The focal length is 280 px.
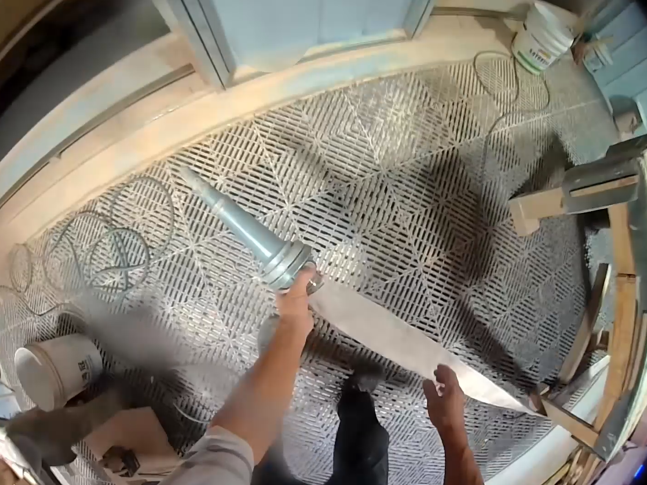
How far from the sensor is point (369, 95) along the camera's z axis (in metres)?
1.062

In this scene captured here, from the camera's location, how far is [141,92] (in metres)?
0.835

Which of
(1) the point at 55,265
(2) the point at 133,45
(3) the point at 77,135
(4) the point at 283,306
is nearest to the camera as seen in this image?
(4) the point at 283,306

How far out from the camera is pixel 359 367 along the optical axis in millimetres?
1019

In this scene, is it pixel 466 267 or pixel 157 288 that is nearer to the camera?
pixel 157 288

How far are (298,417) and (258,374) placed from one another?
2.734 ft

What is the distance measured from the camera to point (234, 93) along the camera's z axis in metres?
0.990

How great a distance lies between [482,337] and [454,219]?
54.7cm

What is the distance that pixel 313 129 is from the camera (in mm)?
1039

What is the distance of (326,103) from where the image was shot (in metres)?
1.049

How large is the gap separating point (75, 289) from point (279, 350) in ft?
3.876

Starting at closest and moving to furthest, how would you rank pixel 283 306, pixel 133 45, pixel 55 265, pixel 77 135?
pixel 283 306 < pixel 133 45 < pixel 77 135 < pixel 55 265

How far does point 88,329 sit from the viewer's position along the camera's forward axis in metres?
0.914

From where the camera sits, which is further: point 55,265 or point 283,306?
point 55,265

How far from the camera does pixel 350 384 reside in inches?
37.67

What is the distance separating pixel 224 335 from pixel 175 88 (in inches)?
44.01

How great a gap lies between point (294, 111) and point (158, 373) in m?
1.232

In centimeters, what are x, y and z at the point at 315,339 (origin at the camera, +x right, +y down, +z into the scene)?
(-2.4, 36.5, 101.9)

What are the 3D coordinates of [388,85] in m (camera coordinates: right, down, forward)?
(0.307, -0.676, 1.069)

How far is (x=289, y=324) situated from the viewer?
445 millimetres

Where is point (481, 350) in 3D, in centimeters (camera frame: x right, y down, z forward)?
(74.7, 48.5, 107.6)

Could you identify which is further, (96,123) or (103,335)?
(103,335)

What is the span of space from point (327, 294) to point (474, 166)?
0.974m
